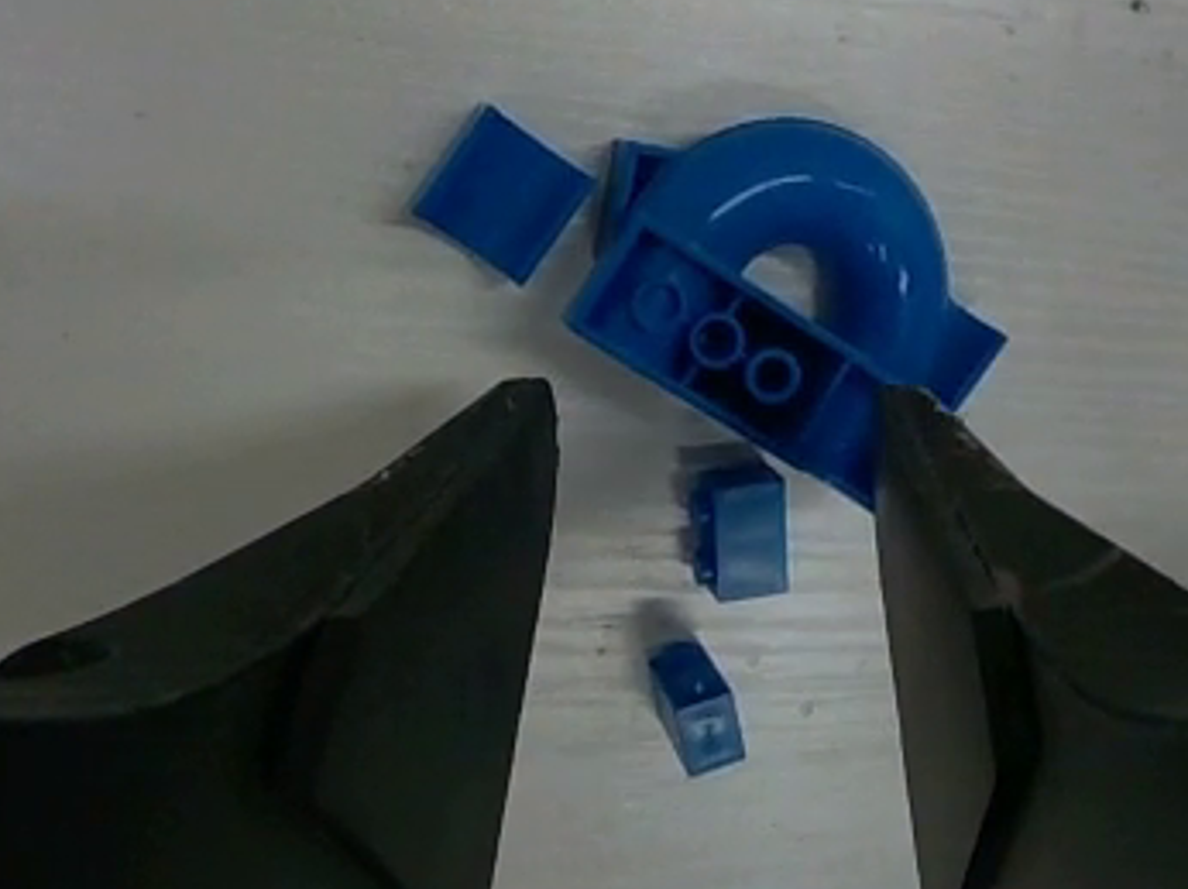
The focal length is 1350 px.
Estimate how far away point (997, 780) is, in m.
0.077
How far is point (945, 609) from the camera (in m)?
0.098
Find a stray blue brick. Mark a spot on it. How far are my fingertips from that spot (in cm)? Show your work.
Where the fingertips would meet: pixel (731, 413), depth: about 14.9 cm
Stray blue brick: pixel (695, 701), depth: about 16.9 cm
Ahead = object depth - fingertip depth = 16.9 - 14.9 = 2.0 cm
Right of the fingertips: about -0.5 cm
Down from the fingertips: about 3.8 cm
Straight-line distance = sqrt(ahead^2 + right^2 + down^2) = sqrt(2.0^2 + (-0.5)^2 + 3.8^2) = 4.3 cm
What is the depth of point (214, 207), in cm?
15.5
